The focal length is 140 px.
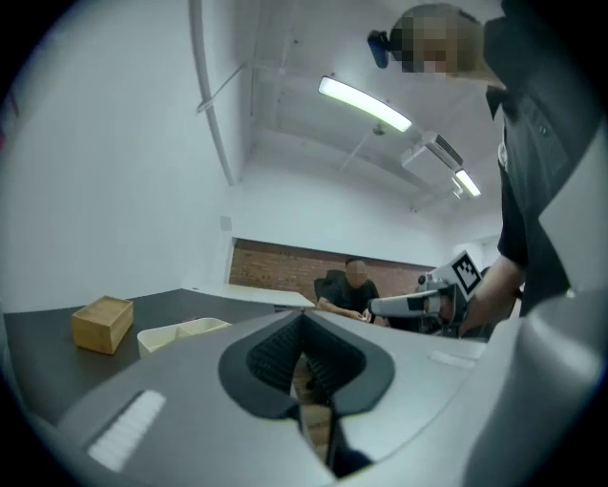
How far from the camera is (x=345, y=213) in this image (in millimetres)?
2417

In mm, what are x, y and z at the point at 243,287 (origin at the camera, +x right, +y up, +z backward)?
(-738, -547, -1645)

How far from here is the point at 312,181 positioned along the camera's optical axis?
2.35 m

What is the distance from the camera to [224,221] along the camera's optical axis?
173.7 cm

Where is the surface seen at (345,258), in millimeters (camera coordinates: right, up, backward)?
(725, -256, -2424)

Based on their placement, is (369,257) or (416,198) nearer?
(369,257)

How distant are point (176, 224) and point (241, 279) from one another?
1.31m

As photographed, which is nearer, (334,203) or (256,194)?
(256,194)

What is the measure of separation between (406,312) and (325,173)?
2693 mm

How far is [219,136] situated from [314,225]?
5.520 ft

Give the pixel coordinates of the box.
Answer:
(101, 324)

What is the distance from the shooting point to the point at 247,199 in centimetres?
199.5

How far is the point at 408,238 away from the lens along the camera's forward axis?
2.79 meters

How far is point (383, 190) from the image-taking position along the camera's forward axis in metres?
2.82

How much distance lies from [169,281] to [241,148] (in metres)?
1.80

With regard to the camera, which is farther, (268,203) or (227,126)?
(268,203)

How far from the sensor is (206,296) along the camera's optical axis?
0.92 meters

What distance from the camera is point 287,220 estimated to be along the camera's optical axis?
212.1 cm
